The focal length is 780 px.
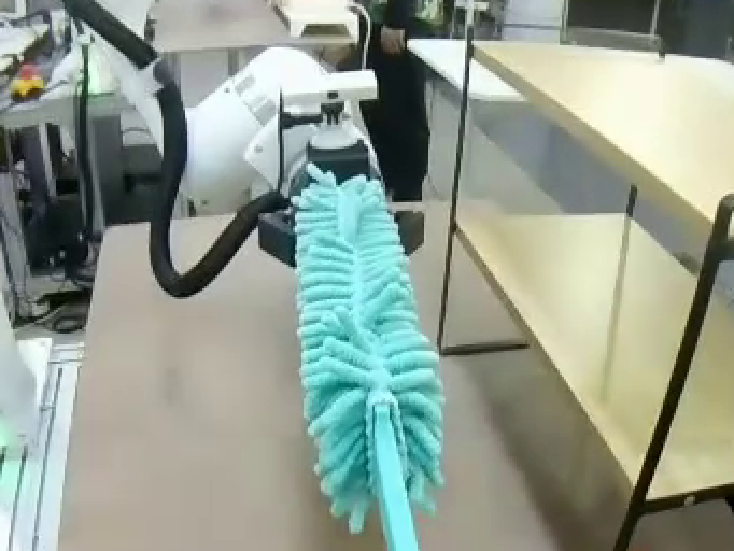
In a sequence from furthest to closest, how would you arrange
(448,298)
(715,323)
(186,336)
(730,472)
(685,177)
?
(448,298)
(186,336)
(715,323)
(730,472)
(685,177)

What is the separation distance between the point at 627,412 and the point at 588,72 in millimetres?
290

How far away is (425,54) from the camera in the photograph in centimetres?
216.0

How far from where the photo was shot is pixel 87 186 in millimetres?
2315

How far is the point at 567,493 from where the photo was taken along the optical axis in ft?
2.167

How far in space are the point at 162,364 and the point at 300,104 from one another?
32.7 centimetres

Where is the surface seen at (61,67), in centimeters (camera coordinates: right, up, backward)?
(-94.5, 66.3, -224.1)

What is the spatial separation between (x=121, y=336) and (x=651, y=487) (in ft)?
2.054

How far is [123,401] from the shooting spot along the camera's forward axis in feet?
2.516

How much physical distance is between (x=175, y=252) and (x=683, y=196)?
2.573 feet

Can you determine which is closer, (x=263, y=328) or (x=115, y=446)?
(x=115, y=446)

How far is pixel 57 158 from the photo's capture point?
2.606 m

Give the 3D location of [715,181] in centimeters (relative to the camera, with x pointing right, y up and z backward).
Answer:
(20.0, 5.9, -41.9)

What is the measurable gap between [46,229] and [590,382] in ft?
7.250

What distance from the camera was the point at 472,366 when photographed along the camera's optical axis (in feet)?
2.716

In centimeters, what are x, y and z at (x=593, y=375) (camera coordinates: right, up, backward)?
(16.5, -7.1, -54.9)

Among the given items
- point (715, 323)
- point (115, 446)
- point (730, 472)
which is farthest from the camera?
point (115, 446)

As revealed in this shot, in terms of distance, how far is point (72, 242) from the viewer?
7.786 ft

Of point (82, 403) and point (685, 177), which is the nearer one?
point (685, 177)

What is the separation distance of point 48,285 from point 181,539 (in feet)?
6.638

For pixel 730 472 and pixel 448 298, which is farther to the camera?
pixel 448 298

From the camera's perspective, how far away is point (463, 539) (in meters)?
0.613

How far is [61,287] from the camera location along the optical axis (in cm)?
241.9
